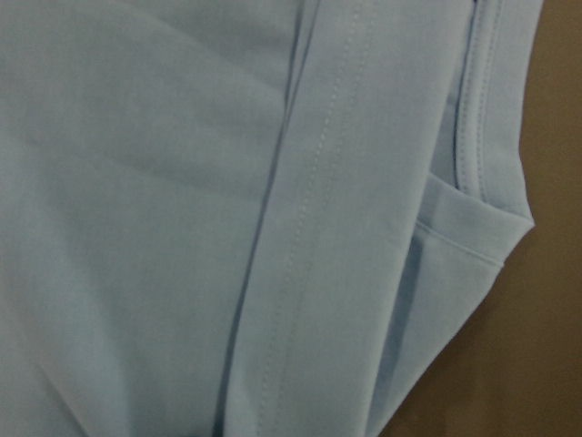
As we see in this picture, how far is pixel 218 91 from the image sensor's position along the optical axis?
144mm

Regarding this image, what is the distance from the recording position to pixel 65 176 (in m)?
0.140

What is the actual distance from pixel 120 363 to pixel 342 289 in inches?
3.10

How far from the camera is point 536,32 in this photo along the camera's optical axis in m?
0.155

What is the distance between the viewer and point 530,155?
154mm

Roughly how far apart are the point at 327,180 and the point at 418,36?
5.8cm

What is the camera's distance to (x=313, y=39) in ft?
0.472

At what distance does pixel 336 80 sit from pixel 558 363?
131mm

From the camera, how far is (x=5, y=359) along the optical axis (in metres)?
0.138

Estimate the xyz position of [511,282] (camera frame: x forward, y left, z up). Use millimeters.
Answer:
(153, -80, -24)

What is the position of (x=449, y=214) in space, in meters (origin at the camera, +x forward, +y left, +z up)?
(0.148, -0.055, 0.001)

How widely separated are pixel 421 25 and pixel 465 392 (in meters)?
0.130

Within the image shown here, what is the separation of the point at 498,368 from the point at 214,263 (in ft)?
0.359

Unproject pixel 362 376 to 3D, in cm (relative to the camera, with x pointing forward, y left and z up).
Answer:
(14.4, -2.4, -5.4)

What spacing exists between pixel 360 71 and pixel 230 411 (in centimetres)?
12.4

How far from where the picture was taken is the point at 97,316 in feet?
0.460

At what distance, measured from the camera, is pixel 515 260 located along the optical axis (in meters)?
0.154

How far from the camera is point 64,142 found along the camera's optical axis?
14.0cm
